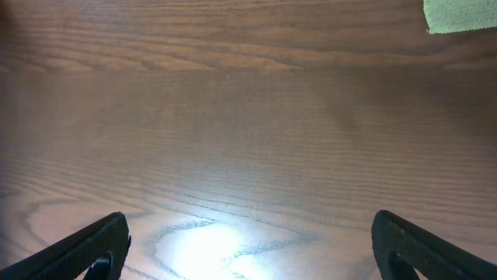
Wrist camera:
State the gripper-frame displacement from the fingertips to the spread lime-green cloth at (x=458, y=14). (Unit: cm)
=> Right 20.6 centimeters / up 8.0 centimeters / forward 20.2 centimeters.
